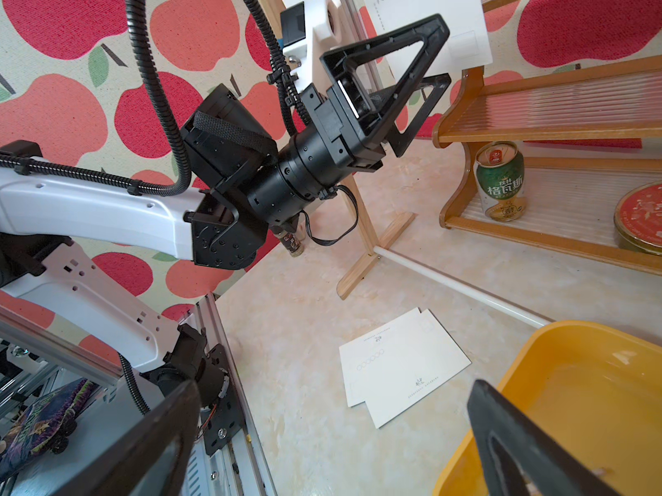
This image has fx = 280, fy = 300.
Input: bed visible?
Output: nope
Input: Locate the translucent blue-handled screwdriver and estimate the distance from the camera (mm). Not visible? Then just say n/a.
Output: n/a
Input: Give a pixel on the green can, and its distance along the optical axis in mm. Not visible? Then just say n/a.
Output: 498,180, 404mm
